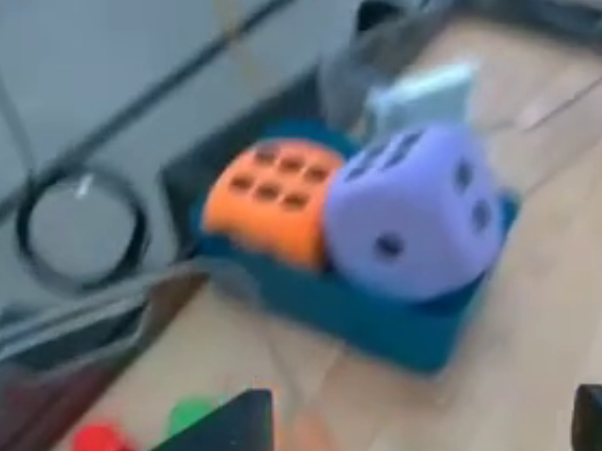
Input: What's nearer the camera in this picture, point <76, 55> or point <486, 67>?
Output: point <486, 67>
Input: Need depth of point <113, 231> from the camera. In meters, please. Just the number.
Output: 1.78
Input: Range to point <83, 67>, in meters? Just the number.
Output: 2.38
Input: Give an estimate of the distance between point <76, 55> and point <592, 415>. In meters, please. Just the number.
Output: 2.54
Input: Give the depth of point <44, 102> relative to the camera. In meters, please. Just the number.
Output: 2.23
Input: Which of these two is further from the camera: point <423, 193>, point <592, 415>?
Output: point <423, 193>
Input: Distance from point <486, 67> to point <83, 67>, in meters? Just the number.
Output: 1.94
